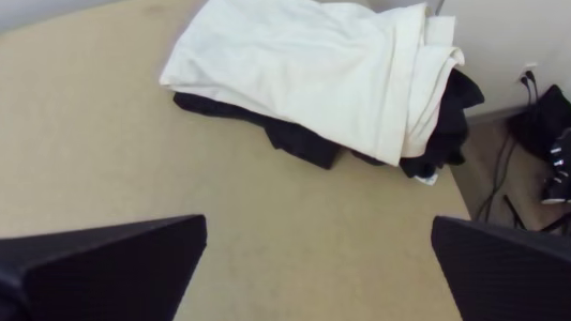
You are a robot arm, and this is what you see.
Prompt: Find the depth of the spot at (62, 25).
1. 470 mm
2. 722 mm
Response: 1. 470 mm

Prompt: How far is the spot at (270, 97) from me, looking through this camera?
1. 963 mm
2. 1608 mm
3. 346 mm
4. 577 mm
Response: 3. 346 mm

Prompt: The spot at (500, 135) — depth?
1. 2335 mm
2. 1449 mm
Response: 2. 1449 mm

